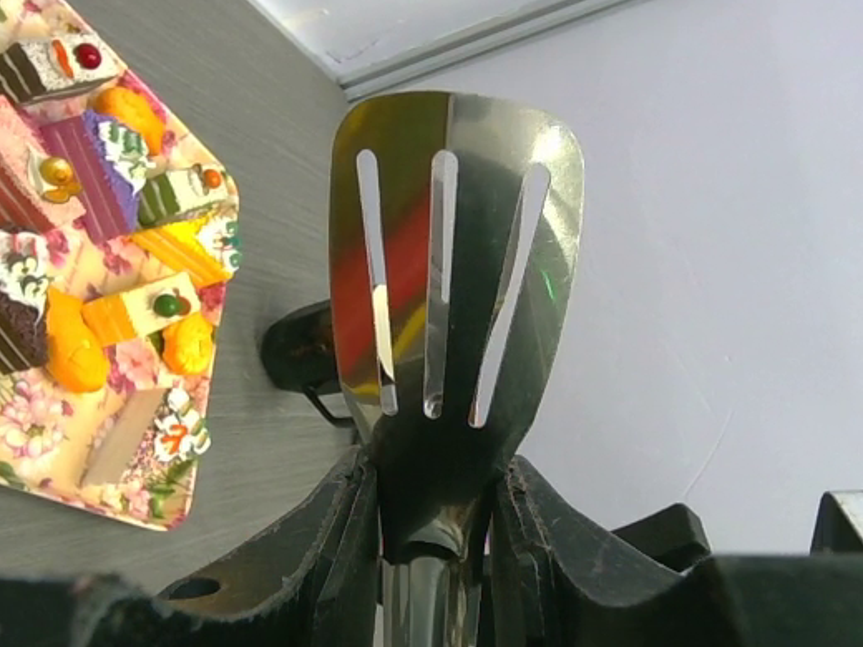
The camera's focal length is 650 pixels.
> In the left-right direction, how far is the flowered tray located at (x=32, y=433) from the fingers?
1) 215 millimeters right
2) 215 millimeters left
2
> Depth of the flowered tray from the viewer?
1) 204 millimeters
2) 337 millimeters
2
